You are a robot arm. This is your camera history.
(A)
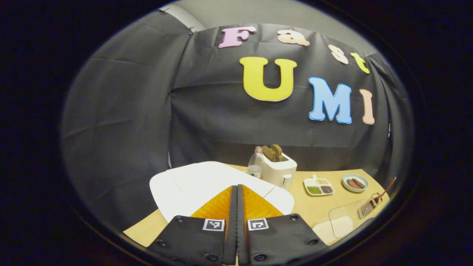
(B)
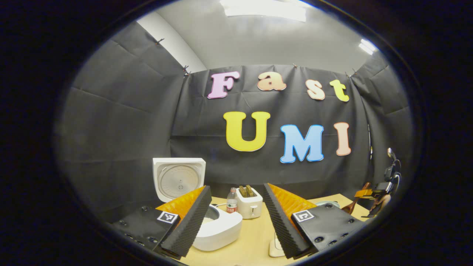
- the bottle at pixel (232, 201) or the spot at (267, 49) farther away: the spot at (267, 49)
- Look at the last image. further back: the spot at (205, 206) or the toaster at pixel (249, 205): the toaster at pixel (249, 205)
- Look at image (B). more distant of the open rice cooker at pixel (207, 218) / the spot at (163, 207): the open rice cooker at pixel (207, 218)
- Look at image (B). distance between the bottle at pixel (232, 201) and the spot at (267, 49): 111 inches
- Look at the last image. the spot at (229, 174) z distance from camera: 33 inches
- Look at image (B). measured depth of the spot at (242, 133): 35 inches
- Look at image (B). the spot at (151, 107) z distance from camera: 30 inches
